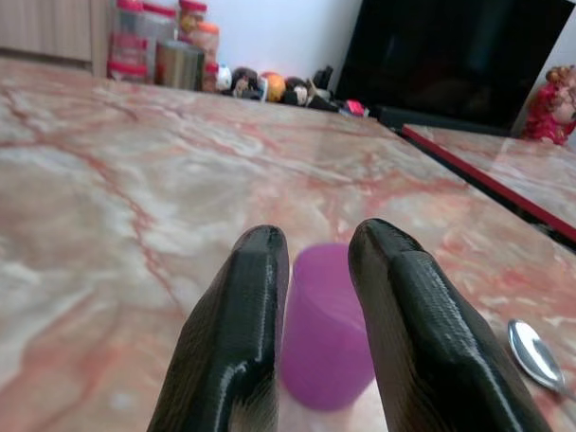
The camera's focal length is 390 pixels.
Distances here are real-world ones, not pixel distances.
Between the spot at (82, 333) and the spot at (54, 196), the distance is 18.2 cm.
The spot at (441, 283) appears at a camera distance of 6.7 cm.
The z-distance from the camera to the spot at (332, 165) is 61.5 cm.
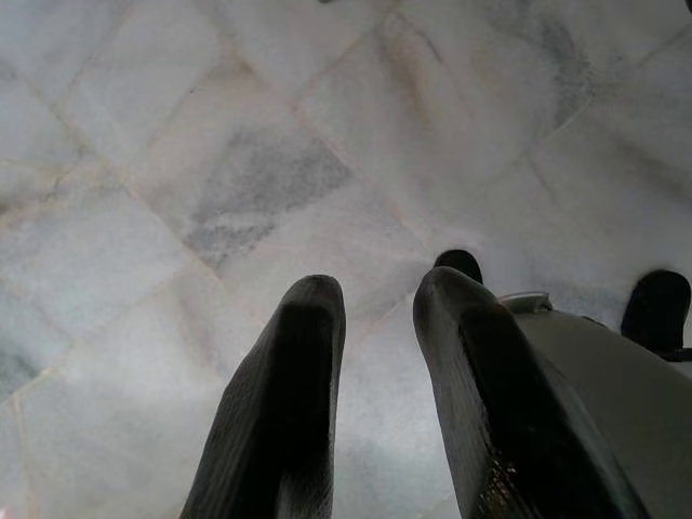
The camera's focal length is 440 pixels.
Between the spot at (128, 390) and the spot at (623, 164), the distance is 81.7 cm.
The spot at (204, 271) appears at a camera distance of 66.9 cm.
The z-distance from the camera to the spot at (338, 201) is 65.2 cm.
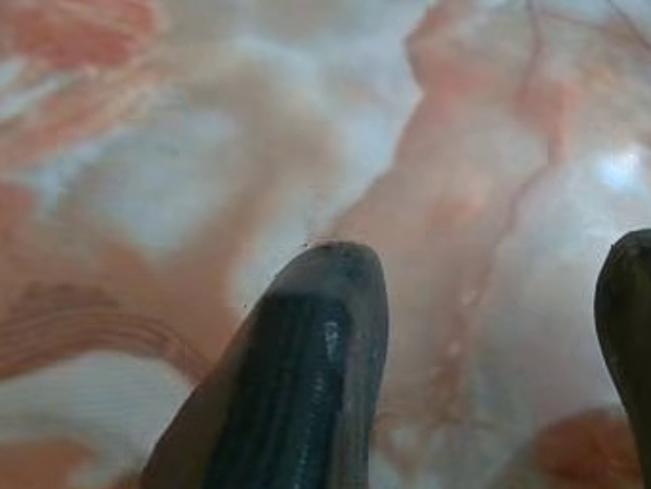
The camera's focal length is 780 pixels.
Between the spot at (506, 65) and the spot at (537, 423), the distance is 11.1 cm.
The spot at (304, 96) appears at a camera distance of 19.3 cm.
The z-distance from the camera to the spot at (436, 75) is 20.9 cm.
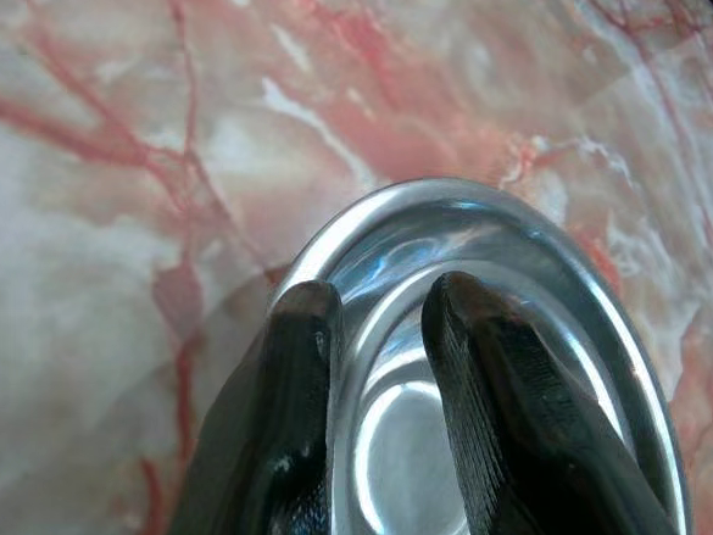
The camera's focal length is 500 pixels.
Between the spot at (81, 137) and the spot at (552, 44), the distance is 32.8 cm.
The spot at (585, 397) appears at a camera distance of 6.4 cm.
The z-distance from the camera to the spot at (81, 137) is 14.2 cm.
